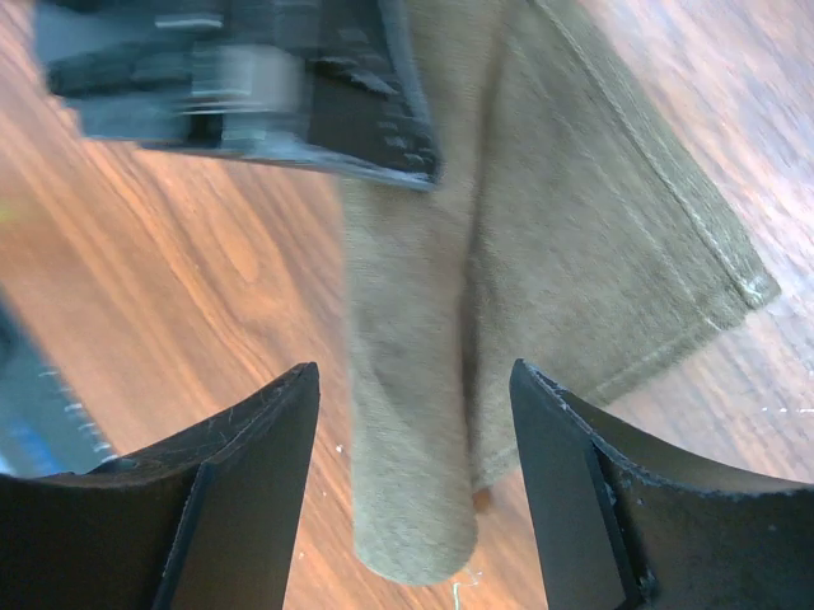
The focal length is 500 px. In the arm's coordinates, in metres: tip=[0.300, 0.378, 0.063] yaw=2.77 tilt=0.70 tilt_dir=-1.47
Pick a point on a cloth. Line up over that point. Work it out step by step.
Cloth: at (575, 248)
Where the gripper would land: (457, 331)
Error right in the image ≈ 0.041 m
Error up in the image ≈ 0.033 m
Image right, in the arm's axes = (cos(yaw), sin(yaw)) = (cos(2.77), sin(2.77)) = (-0.932, 0.363)
Image up, in the arm's axes = (-sin(yaw), cos(yaw)) = (-0.363, -0.932)
Move = error right × image right + error up × image up = 0.041 × (-0.932, 0.363) + 0.033 × (-0.363, -0.932) = (-0.050, -0.016) m
New position = tip + move = (0.300, 0.378) + (-0.050, -0.016) = (0.250, 0.362) m
Distance to move = √((-0.050)² + (-0.016)²) = 0.052 m
Already lined up (within 0.02 m)? 0.052 ≥ 0.02, so no
